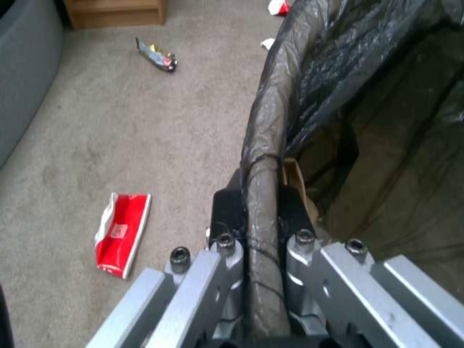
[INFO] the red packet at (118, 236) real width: 3.3 inches.
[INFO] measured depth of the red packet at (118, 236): 19.9 inches.
